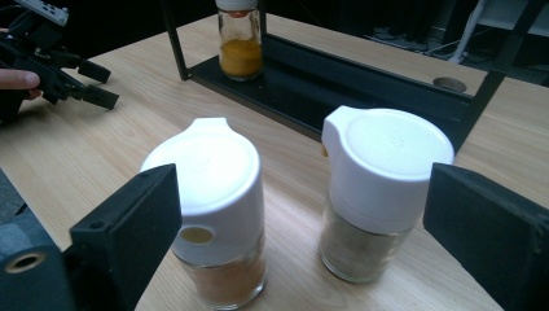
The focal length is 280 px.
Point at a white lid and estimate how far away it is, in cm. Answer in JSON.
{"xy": [386, 145], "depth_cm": 15.0}
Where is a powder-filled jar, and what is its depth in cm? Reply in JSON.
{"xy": [241, 55], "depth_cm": 39.6}
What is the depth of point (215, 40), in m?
0.578
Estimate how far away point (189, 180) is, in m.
0.133
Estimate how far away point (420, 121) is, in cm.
16.3
